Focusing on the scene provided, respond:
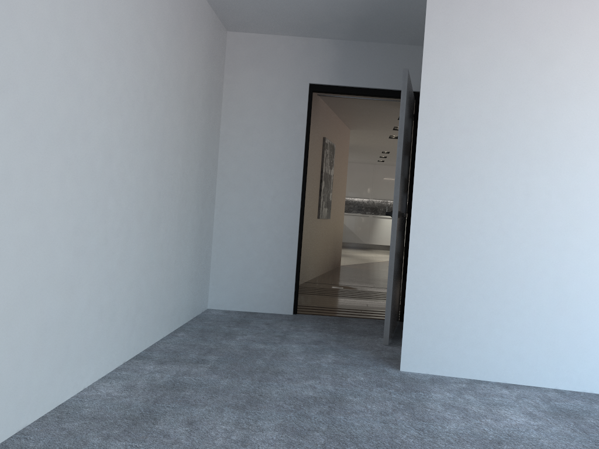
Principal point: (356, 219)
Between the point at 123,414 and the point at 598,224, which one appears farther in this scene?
the point at 598,224

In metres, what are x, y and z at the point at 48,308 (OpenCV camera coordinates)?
(-1.28, 0.37, 2.14)

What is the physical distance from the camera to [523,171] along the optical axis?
3.06 meters

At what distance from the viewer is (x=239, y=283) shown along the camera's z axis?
182 inches

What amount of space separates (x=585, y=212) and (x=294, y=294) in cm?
264

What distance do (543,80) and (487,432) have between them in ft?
6.54

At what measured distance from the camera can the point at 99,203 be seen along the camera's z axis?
250 centimetres

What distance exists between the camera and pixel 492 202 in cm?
308

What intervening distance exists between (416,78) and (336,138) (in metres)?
3.69

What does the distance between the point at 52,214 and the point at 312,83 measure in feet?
9.61

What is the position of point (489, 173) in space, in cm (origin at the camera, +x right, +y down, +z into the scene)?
(80, -28, 309)

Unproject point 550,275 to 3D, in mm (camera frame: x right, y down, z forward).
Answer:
(1144, 332, 3035)

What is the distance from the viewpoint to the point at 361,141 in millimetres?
10720

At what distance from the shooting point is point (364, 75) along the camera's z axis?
4630mm

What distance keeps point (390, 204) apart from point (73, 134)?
13571mm

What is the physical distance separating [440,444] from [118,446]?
1269 mm

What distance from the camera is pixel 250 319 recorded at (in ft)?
14.1

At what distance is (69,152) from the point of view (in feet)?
7.24

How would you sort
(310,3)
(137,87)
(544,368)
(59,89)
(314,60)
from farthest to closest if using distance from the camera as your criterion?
(314,60), (310,3), (544,368), (137,87), (59,89)

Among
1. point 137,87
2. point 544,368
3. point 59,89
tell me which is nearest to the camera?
point 59,89

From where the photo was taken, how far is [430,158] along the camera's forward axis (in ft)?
10.3

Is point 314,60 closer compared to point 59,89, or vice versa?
point 59,89

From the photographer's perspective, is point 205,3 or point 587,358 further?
point 205,3
